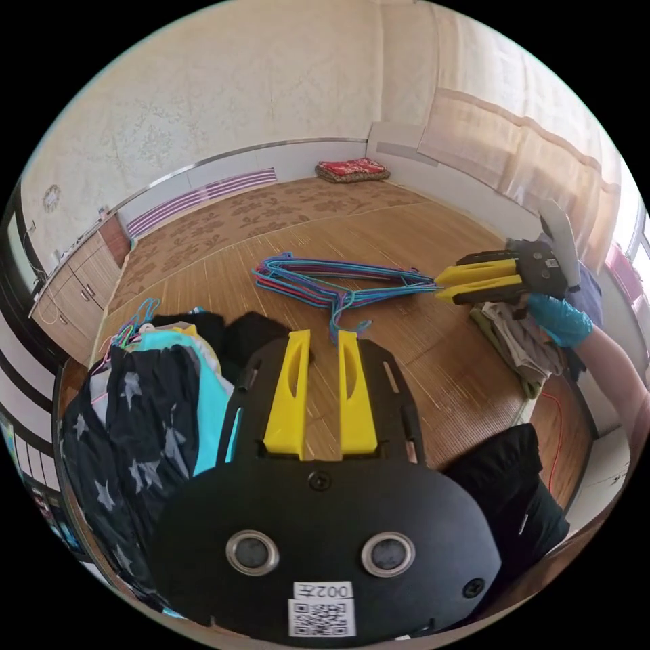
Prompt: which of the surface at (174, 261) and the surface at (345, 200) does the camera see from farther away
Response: the surface at (345, 200)

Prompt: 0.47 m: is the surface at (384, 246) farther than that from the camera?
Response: yes

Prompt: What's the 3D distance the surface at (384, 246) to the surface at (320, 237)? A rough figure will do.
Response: 0.31 m

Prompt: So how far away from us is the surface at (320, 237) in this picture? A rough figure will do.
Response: 0.85 m

